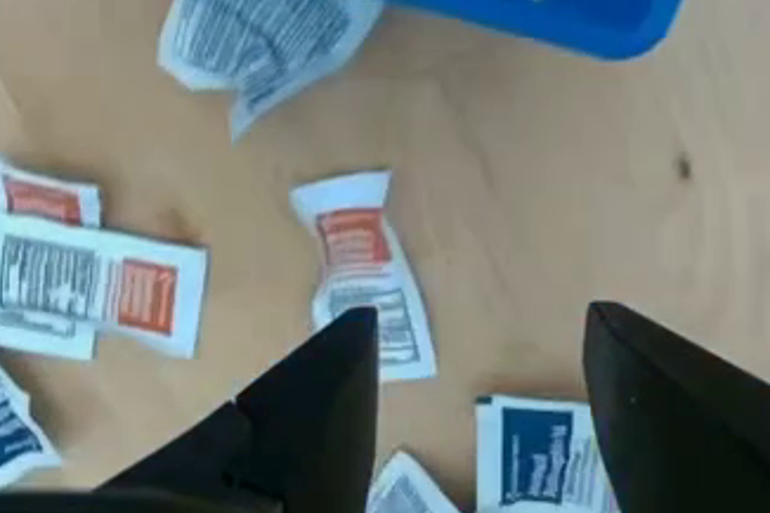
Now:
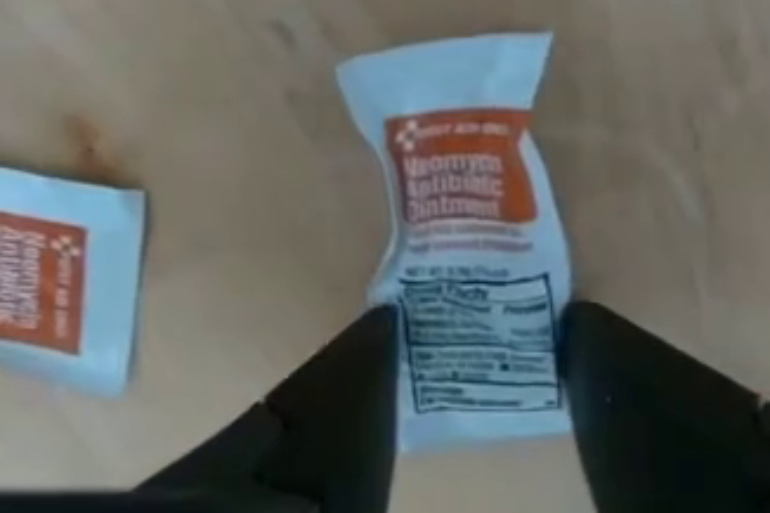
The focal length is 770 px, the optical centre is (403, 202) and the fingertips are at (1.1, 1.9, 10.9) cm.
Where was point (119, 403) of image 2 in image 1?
[188, 361]
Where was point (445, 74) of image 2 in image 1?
[341, 193]
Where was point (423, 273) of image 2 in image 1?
[340, 291]
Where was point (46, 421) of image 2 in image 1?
[148, 372]
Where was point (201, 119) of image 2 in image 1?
[235, 214]
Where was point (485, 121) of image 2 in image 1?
[362, 214]
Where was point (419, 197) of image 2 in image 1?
[335, 252]
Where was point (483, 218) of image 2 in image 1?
[365, 262]
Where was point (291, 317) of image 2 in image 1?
[277, 314]
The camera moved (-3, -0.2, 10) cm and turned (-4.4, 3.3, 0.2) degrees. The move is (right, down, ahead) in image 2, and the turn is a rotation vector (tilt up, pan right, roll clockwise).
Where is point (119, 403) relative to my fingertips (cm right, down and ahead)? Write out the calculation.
Same point in image 1: (188, 361)
Lens distortion: small
Corrected for the turn = (188, 361) rotated by (4.4, -3.3, -0.2) degrees = (143, 303)
Shift in y = 303 - 403 = -100 px
Pixels from centre = 303 - 202 = 101 px
Depth = (focal length * move down - pixels from centre * move ahead) / shift = (770 * (-0.2) - 101 * 10) / (-100) = (-154 - 1010) / (-100) = -1164 / (-100) = 11.6 cm
Right of the camera = (x - centre x) * depth / focal length = (119 - 403) * 11.6 / 770 = -4.3 cm
Down from the camera = (y - centre y) * depth / focal length = (403 - 202) * 11.6 / 770 = 3.0 cm
From the fingertips = (right, down, depth) - fingertips = (-4.3, 3.0, 11.6) - (1.1, 1.9, 10.9) = (-5.4, 1.1, 0.7) cm
If I closed now, would that point be between the fingertips? no
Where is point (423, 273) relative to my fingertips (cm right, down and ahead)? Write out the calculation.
Same point in image 1: (340, 291)
Lens distortion: small
Corrected for the turn = (340, 291) rotated by (4.4, -3.3, -0.2) degrees = (296, 232)
Shift in x = 296 - 423 = -127 px
Pixels from centre = 296 - 403 = -107 px
Depth = (focal length * move right - pixels from centre * move ahead) / shift = (770 * (-3) - (-107) * 10) / (-127) = (-2310 - (-1070)) / (-127) = -1240 / (-127) = 9.8 cm
Right of the camera = (x - centre x) * depth / focal length = (423 - 403) * 9.8 / 770 = 0.3 cm
Down from the camera = (y - centre y) * depth / focal length = (273 - 202) * 9.8 / 770 = 0.9 cm
From the fingertips = (right, down, depth) - fingertips = (0.3, 0.9, 9.8) - (1.1, 1.9, 10.9) = (-0.8, -1.0, -1.1) cm
If I closed now, would that point be between the fingertips? maybe
